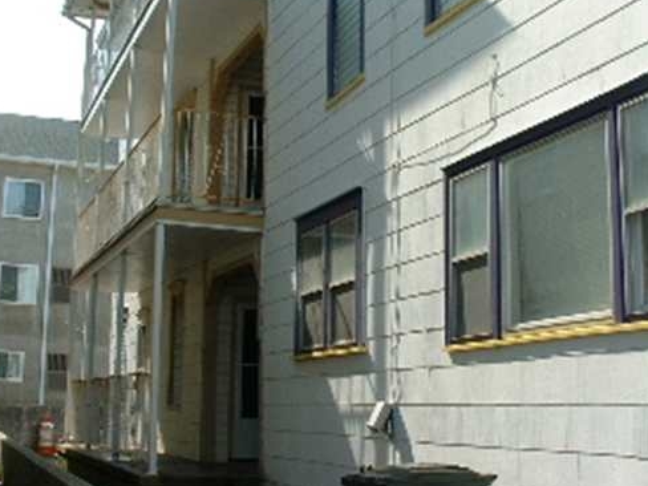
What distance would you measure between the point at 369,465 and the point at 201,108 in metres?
8.37

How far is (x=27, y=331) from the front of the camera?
3623cm

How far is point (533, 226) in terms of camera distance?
290 inches

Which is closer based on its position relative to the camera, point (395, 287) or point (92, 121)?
point (395, 287)

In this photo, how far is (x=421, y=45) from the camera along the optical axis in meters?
9.09

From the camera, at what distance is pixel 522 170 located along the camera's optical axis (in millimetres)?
7486

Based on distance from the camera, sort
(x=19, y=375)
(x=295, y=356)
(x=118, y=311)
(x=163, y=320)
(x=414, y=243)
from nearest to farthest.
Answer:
(x=414, y=243)
(x=295, y=356)
(x=118, y=311)
(x=163, y=320)
(x=19, y=375)

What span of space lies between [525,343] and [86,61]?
15051 millimetres

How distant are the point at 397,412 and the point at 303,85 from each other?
4523mm

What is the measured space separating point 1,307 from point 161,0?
24883 mm

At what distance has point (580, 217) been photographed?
22.5ft

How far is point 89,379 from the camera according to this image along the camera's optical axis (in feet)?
54.3

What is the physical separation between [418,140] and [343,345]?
91.4 inches

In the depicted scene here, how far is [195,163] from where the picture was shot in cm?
1379

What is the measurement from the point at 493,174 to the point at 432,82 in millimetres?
1415

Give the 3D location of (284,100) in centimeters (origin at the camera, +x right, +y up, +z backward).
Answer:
(-46, 169, -1277)

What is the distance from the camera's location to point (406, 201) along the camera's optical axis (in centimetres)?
916

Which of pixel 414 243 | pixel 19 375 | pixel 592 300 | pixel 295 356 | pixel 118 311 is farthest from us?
pixel 19 375

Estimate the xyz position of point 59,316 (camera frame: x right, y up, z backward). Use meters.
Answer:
(-8.96, -2.49, -36.90)

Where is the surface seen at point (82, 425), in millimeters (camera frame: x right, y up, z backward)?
(-4354, -3298, -19759)

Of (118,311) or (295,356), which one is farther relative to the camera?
(118,311)

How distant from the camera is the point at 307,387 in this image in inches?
443
